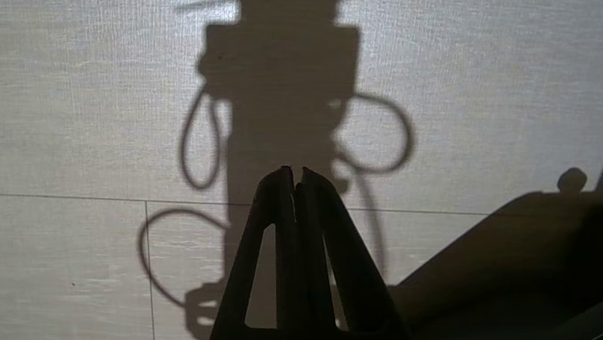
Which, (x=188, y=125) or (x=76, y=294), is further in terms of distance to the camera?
(x=76, y=294)

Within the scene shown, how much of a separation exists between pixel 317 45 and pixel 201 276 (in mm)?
251

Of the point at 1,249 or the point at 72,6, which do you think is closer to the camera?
the point at 72,6

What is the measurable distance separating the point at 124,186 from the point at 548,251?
424 millimetres

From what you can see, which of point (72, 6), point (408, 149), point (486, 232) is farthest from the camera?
point (486, 232)

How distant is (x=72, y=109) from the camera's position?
42.1 cm

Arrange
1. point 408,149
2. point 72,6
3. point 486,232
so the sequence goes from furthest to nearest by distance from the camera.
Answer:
point 486,232
point 408,149
point 72,6

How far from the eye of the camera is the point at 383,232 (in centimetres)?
48.5

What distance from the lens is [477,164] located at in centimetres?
46.9

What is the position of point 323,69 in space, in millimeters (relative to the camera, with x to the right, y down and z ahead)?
(17, -86, 428)

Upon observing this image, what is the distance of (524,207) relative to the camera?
19.18 inches

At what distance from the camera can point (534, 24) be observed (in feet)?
1.412

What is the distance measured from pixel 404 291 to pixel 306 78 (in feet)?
0.797

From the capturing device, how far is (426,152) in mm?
461

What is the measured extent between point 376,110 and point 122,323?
34.4 cm

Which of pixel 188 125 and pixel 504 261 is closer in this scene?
pixel 188 125

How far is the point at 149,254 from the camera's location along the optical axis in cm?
47.4

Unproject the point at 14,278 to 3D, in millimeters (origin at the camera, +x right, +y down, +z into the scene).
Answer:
(-301, 113, 473)

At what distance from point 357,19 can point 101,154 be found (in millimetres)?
256

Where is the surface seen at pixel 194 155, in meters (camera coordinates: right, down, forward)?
(-0.100, -0.013, 0.444)

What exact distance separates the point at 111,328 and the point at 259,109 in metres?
0.290

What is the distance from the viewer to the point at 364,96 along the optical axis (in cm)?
43.9

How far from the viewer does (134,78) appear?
41.7 cm
